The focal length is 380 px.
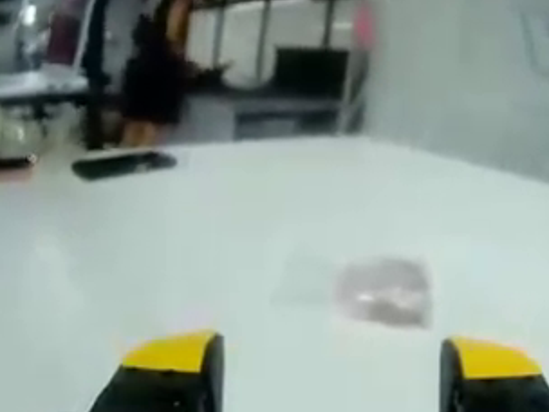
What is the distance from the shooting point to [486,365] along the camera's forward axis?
0.083 metres

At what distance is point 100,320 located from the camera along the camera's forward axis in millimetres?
240

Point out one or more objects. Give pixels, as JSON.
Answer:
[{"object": "person", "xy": [158, 67]}]

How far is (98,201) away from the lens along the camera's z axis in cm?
44.2

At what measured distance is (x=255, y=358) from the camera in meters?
0.228

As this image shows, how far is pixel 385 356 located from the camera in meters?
0.233

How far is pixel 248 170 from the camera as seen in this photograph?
0.649 m

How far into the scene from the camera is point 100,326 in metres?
0.236

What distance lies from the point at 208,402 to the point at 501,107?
159.8 centimetres

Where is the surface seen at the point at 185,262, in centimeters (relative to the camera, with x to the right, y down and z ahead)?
(-7.9, 5.1, 33.3)

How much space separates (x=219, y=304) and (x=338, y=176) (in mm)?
440

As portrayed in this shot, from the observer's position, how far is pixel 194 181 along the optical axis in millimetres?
562

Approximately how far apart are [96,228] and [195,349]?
32.5 centimetres

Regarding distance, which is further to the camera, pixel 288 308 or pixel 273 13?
pixel 273 13

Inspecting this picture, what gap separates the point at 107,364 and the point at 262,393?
9.4 cm

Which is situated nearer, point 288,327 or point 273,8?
point 288,327

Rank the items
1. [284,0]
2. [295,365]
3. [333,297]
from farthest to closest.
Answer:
[284,0] > [333,297] > [295,365]

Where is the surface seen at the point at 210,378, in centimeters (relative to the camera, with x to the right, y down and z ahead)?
(-1.7, 4.3, 8.9)
